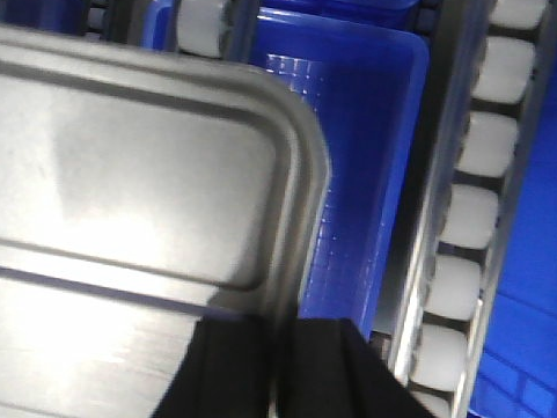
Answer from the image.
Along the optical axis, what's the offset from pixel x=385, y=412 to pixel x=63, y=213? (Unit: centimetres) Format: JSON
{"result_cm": 5.0}
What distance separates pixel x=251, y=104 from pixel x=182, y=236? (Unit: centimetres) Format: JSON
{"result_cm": 3.4}
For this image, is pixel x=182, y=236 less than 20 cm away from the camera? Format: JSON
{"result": true}
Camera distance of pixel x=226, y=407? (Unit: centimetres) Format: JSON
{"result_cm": 8.8}
